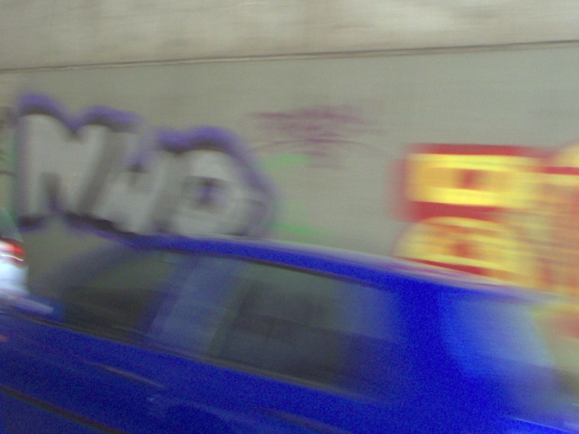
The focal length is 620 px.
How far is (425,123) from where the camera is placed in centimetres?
443

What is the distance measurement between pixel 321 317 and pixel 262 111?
225 centimetres

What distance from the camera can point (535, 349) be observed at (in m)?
3.10

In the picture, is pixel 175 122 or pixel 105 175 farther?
pixel 105 175

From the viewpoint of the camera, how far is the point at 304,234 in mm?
4902

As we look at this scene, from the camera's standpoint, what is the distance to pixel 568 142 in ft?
12.9

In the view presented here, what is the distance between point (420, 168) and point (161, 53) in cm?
279

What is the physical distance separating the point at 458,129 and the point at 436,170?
298 millimetres

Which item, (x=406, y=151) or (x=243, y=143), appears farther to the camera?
(x=243, y=143)

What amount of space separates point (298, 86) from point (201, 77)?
41.1 inches

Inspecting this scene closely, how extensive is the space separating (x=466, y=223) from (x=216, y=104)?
2.39m

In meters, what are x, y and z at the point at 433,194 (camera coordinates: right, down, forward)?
(1.01, -0.15, 4.37)

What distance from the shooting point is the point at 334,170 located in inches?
188

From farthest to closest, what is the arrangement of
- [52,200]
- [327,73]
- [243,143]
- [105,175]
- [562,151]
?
[52,200] > [105,175] > [243,143] > [327,73] > [562,151]

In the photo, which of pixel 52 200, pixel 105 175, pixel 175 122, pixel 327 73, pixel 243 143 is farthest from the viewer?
pixel 52 200

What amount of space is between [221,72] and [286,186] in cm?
122

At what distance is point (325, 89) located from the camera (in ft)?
16.0

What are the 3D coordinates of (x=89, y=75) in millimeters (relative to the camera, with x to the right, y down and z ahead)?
(-2031, -1389, 6337)

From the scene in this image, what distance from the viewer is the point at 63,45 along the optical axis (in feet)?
21.7

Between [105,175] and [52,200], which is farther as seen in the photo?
[52,200]

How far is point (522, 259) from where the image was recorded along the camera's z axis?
4023 mm

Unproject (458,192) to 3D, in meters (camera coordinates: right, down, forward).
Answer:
(1.16, -0.16, 4.31)

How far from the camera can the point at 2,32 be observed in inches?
282
